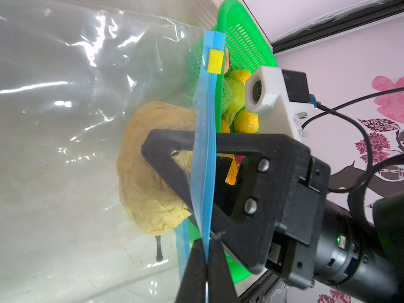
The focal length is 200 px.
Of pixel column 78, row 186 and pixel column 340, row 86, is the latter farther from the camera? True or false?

True

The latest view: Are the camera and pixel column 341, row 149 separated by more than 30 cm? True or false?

True

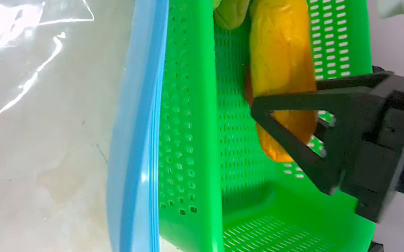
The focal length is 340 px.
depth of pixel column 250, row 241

32.3 cm

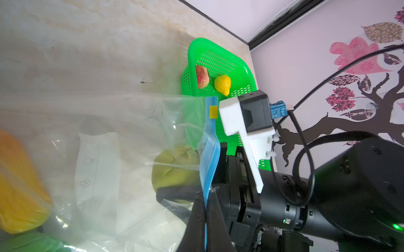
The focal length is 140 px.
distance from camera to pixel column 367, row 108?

48.6 cm

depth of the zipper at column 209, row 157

9.8 cm

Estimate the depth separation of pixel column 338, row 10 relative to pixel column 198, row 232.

47.2 cm

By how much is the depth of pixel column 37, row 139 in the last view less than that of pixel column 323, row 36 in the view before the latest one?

21.1 cm

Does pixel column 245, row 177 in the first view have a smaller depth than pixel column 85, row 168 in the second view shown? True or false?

True

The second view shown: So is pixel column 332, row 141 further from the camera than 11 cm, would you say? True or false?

True

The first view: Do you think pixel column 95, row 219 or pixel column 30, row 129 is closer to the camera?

Pixel column 30, row 129

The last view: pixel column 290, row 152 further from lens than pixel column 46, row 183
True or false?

True

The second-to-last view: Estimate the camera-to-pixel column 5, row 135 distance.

19.0 cm

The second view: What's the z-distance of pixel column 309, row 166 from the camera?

25.4 cm

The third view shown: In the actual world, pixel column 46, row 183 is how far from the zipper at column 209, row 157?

24.2 cm

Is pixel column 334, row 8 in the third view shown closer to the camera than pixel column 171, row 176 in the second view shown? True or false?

False

